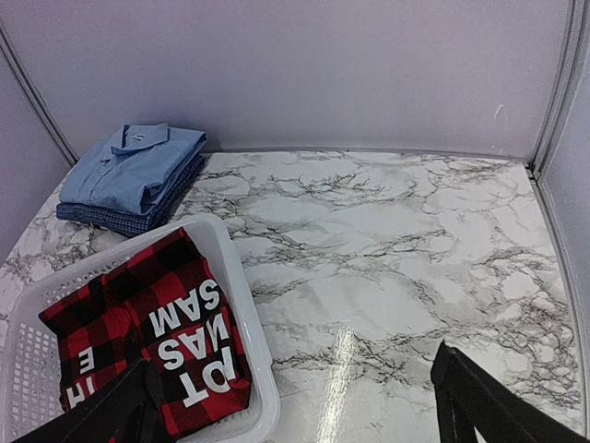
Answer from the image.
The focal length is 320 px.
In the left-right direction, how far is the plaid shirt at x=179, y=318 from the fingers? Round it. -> About 13 cm left, I think.
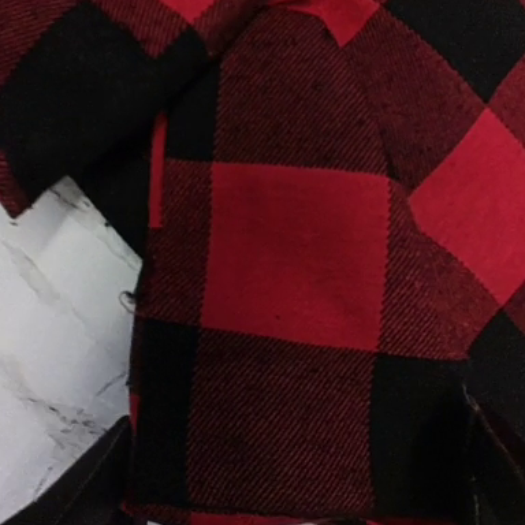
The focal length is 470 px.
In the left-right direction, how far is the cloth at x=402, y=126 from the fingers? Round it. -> About 3 cm right, I think.
